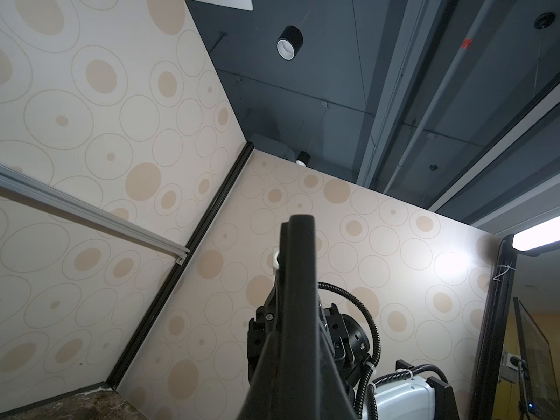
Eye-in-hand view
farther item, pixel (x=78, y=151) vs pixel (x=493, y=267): Pixel (x=493, y=267)
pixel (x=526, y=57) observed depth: 72in
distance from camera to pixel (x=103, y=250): 25in
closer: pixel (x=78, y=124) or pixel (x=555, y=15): Pixel (x=78, y=124)
